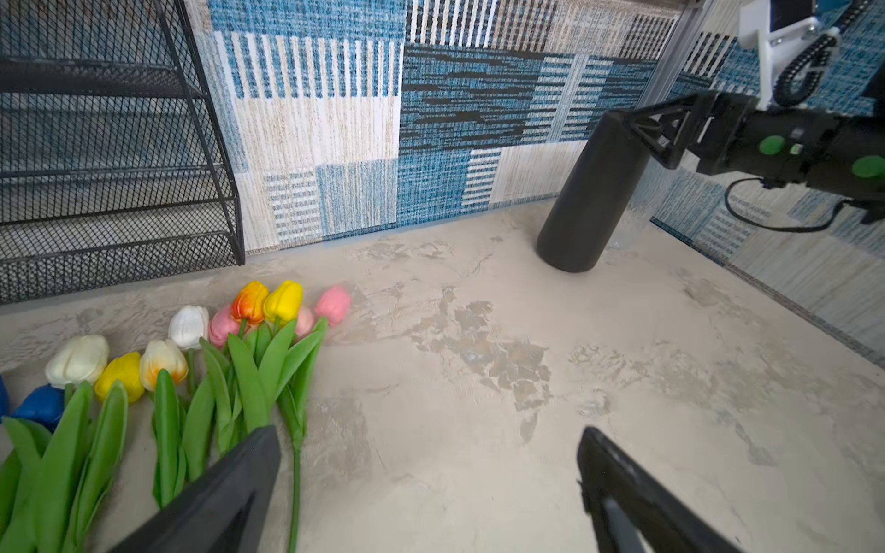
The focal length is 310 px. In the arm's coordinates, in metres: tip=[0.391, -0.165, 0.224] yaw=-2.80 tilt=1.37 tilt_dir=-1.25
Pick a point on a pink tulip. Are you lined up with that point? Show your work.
Pink tulip: at (333, 306)
Going straight down, the gripper lands: below the image
Offset right in the image ≈ -0.087 m
Offset up in the image ≈ 0.213 m
Image right, in the arm's axes = (cos(yaw), sin(yaw)) = (cos(-2.80), sin(-2.80)) = (-0.942, -0.335)
Image up, in the arm's axes = (-sin(yaw), cos(yaw)) = (0.335, -0.942)
Move = offset right × image right + offset up × image up = -0.087 × (-0.942, -0.335) + 0.213 × (0.335, -0.942) = (0.153, -0.172) m
New position = tip + move = (0.391, -0.165) + (0.153, -0.172) = (0.544, -0.337) m
Distance to move = √(0.153² + (-0.172)²) = 0.230 m
Lined up (within 0.02 m)? 0.230 ≥ 0.02, so no
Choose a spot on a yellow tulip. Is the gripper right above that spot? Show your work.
Yellow tulip: at (284, 302)
Going straight down, the gripper lands: below the image
Offset right in the image ≈ -0.126 m
Offset up in the image ≈ 0.184 m
Image right, in the arm's axes = (cos(yaw), sin(yaw)) = (cos(-2.80), sin(-2.80)) = (-0.942, -0.335)
Image up, in the arm's axes = (-sin(yaw), cos(yaw)) = (0.335, -0.942)
Move = offset right × image right + offset up × image up = -0.126 × (-0.942, -0.335) + 0.184 × (0.335, -0.942) = (0.180, -0.131) m
New position = tip + move = (0.391, -0.165) + (0.180, -0.131) = (0.571, -0.296) m
Distance to move = √(0.180² + (-0.131)²) = 0.223 m
Lined up (within 0.02 m)? 0.223 ≥ 0.02, so no
